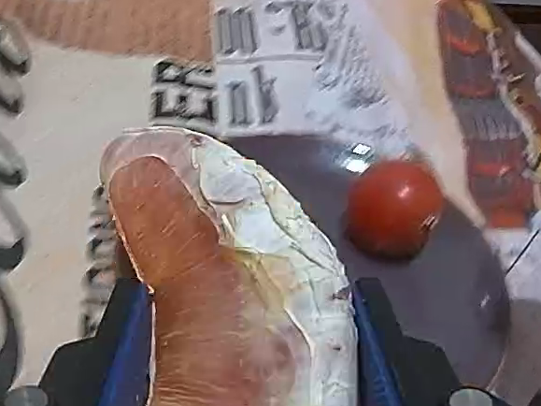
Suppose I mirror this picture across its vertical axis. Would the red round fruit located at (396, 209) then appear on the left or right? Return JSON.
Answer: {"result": "left"}
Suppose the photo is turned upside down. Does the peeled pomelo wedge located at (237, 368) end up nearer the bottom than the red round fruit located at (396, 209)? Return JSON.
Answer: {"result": "no"}
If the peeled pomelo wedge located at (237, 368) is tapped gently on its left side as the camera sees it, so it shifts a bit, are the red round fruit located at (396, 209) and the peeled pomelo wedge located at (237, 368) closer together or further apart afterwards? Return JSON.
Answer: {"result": "closer together"}
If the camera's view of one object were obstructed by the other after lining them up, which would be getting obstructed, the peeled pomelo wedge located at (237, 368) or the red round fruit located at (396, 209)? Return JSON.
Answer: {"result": "the red round fruit"}
